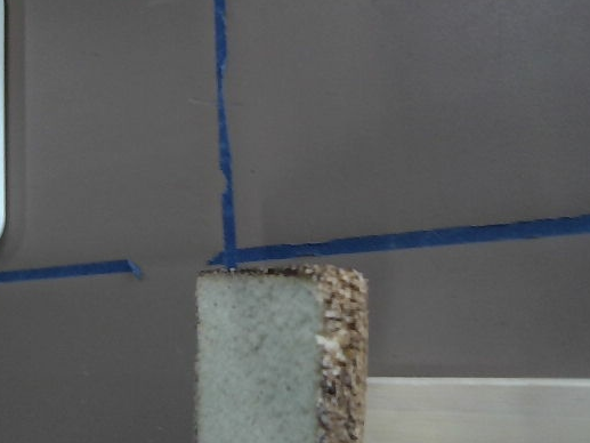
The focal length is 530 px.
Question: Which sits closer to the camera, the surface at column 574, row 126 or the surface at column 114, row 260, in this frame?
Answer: surface at column 574, row 126

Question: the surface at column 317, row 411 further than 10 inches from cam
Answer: No.

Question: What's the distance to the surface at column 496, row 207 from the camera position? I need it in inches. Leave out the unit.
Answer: 11.9

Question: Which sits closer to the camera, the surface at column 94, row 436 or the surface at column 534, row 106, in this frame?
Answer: surface at column 534, row 106

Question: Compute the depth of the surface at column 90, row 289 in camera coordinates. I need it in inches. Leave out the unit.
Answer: 16.3

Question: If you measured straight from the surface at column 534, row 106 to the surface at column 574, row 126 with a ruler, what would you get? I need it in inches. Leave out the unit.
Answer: 0.9

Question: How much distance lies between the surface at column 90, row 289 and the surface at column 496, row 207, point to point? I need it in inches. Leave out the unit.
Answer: 12.0

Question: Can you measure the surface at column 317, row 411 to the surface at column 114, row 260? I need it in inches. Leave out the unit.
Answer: 11.3

